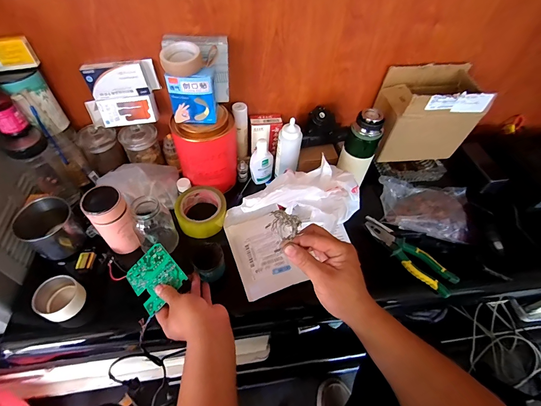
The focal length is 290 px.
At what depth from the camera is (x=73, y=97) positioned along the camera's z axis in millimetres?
562

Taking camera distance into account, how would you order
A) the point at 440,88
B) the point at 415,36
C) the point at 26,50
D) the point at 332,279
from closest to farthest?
the point at 332,279
the point at 26,50
the point at 415,36
the point at 440,88

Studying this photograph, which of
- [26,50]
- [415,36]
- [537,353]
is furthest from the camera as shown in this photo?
[537,353]

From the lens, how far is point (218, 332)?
38.8 cm

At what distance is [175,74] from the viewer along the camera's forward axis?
461mm

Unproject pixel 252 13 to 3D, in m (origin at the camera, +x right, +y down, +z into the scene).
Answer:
(-0.033, -0.333, 0.501)

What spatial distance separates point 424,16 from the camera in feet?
1.750

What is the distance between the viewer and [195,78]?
469 mm

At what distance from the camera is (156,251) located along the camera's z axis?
514mm

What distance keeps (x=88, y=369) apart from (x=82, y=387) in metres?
0.038

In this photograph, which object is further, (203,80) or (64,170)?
(64,170)

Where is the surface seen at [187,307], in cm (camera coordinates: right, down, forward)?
(-11.9, 14.7, 41.2)

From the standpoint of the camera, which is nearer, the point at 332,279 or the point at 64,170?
the point at 332,279

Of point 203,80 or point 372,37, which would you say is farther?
point 372,37

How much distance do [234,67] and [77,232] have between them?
443mm

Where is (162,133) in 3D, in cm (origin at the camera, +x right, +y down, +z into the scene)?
(-23.9, -15.2, 62.8)

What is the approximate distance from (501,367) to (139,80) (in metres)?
1.140

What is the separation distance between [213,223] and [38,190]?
0.360m

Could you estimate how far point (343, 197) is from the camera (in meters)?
0.509

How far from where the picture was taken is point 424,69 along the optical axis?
23.96 inches

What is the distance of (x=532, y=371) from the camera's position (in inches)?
32.01

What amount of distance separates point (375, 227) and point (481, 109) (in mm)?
312

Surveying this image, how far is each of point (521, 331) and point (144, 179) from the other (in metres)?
1.084
